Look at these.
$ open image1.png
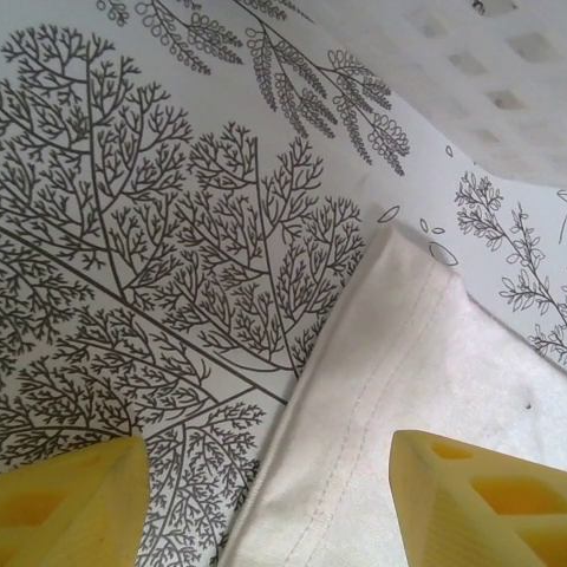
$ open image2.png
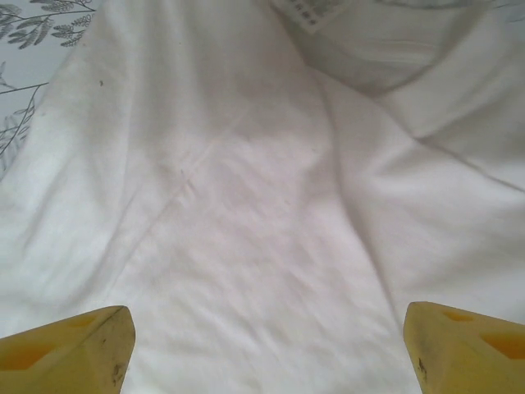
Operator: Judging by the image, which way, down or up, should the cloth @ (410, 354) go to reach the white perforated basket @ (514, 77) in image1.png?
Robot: Up.
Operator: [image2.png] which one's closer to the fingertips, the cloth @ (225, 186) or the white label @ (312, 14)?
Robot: The cloth.
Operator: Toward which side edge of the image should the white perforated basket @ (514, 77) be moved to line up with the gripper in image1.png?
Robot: Left.
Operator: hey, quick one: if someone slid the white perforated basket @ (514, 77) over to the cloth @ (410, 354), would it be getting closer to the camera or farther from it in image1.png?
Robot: Farther.
